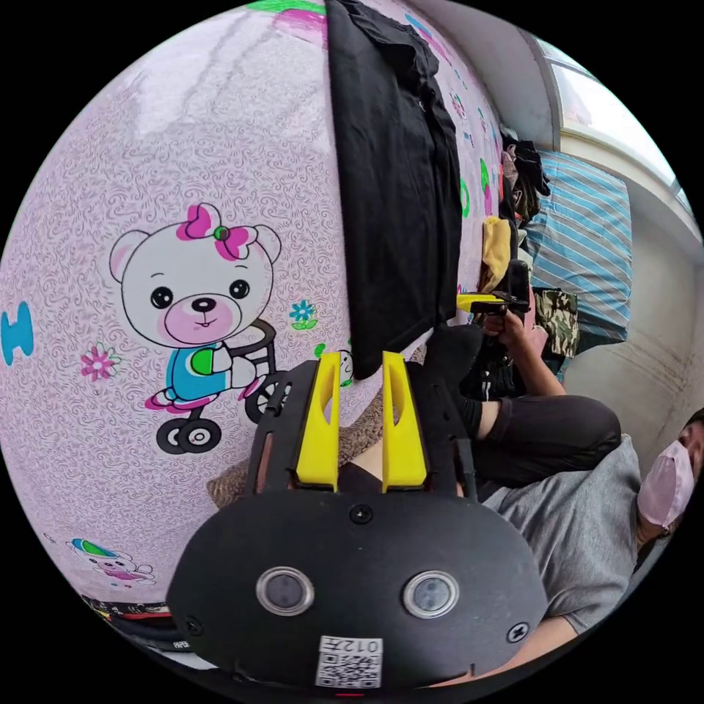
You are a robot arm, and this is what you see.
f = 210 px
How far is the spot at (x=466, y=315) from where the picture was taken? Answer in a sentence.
The spot at (x=466, y=315) appears at a camera distance of 57 cm.
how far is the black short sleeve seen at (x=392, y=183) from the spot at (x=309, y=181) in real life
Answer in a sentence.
Measured in 3D, the distance from the spot at (x=309, y=181) to the black short sleeve seen at (x=392, y=183) is 11 cm.
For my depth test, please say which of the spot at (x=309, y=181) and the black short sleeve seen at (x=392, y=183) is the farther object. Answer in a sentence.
Given the spot at (x=309, y=181) and the black short sleeve seen at (x=392, y=183), the farther one from the lens is the black short sleeve seen at (x=392, y=183).
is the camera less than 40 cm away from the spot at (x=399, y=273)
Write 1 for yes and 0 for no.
1
